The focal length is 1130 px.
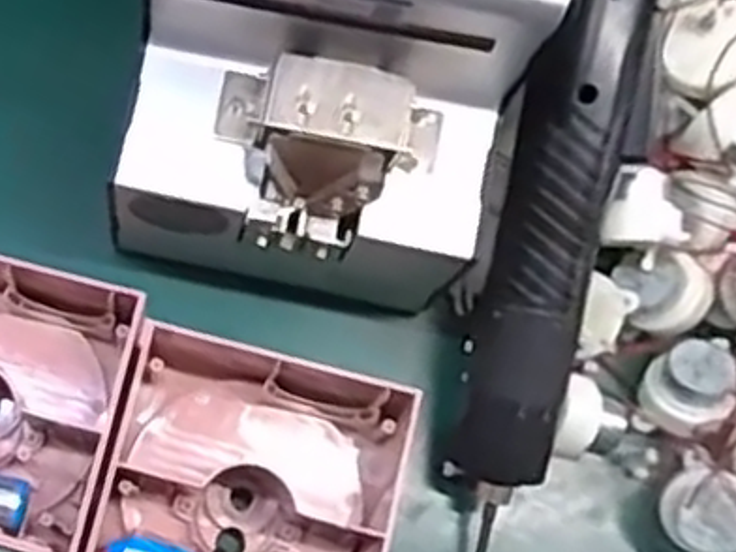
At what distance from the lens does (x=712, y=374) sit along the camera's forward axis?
44.8 cm

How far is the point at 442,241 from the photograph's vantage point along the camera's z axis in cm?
39.1

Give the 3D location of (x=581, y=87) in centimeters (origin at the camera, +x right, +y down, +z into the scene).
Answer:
(6.8, -6.3, 41.2)

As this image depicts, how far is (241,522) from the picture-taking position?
0.421m

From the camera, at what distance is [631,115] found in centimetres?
42.0

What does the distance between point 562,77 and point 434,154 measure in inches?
2.13

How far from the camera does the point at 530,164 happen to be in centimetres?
42.1

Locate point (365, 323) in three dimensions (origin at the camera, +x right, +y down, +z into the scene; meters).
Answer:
(-0.003, 0.020, 0.480)

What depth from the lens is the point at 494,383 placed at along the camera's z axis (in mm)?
426

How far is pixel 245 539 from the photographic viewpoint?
0.419 metres

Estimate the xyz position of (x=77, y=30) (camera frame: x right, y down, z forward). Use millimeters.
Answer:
(-139, -118, 529)

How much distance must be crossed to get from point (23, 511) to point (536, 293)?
0.656 feet

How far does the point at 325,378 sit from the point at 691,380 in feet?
0.446

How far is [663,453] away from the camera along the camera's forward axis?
462 millimetres

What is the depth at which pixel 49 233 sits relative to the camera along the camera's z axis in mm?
550

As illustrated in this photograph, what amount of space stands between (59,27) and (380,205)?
0.223 meters
